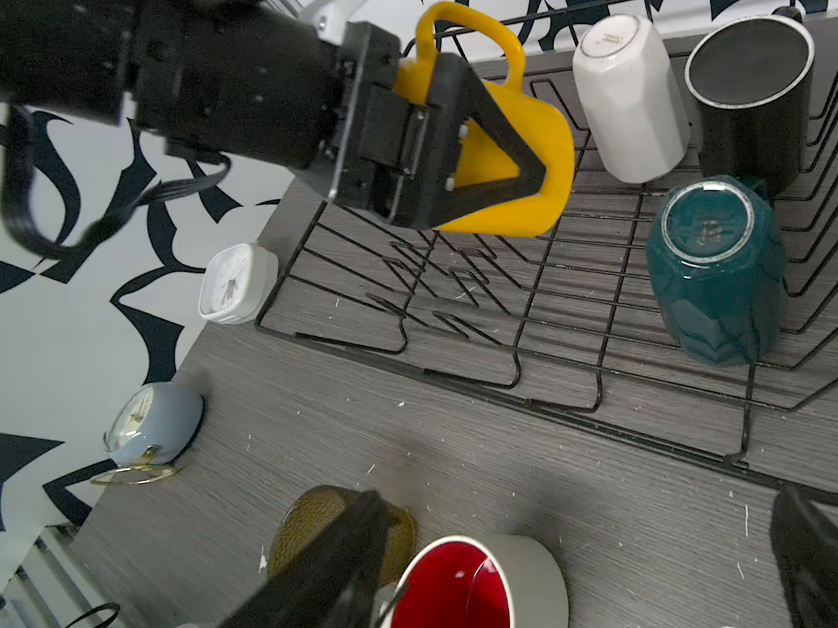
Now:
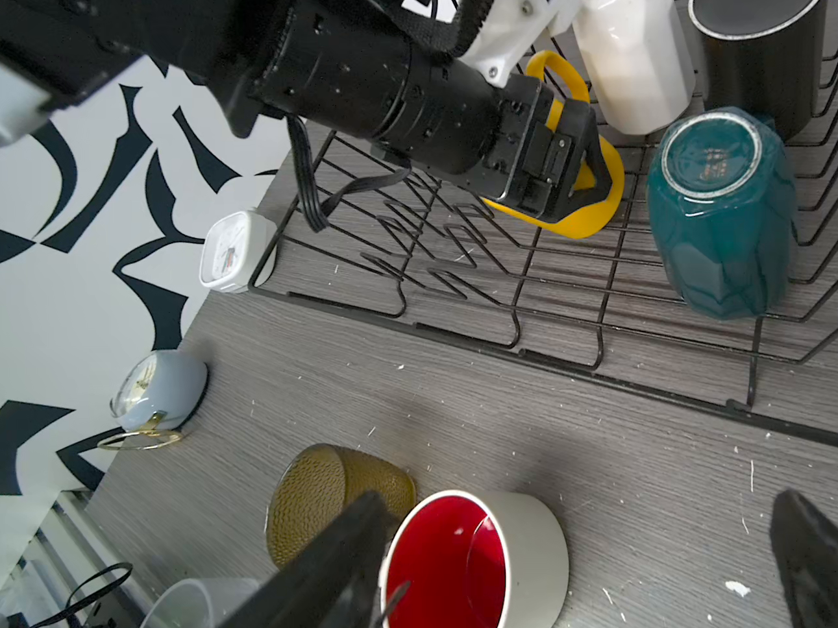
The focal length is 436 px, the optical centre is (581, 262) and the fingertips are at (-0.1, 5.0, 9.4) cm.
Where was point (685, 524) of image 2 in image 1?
[682, 568]
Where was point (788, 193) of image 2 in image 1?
[779, 252]
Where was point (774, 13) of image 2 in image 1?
[764, 86]
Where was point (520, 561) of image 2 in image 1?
[522, 606]
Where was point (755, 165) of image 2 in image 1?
[748, 234]
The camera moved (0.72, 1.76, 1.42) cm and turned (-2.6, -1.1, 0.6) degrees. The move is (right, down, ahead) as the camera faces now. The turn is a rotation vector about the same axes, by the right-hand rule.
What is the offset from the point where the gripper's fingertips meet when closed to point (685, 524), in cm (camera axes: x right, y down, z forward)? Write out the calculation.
In image 1: (682, 568)
Lens distortion: small, but non-square pixels can throw off triangulation
Depth by eye ≈ 27.3 cm
Right of the camera ≈ 6.6 cm
Down from the camera ≈ 15.4 cm
Offset = (right, down, depth) − fingertips = (6.6, 15.4, 27.3) − (-0.1, 5.0, 9.4) = (6.7, 10.4, 17.9) cm
Between the fingers? no
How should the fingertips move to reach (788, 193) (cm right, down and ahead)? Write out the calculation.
In image 1: (779, 252)
Lens distortion: small, but non-square pixels can throw off triangulation
Depth by eye ≈ 21.2 cm
Right of the camera ≈ 10.2 cm
Down from the camera ≈ -3.2 cm
Offset = (right, down, depth) − fingertips = (10.2, -3.2, 21.2) − (-0.1, 5.0, 9.4) = (10.3, -8.2, 11.8) cm
Between the fingers? no
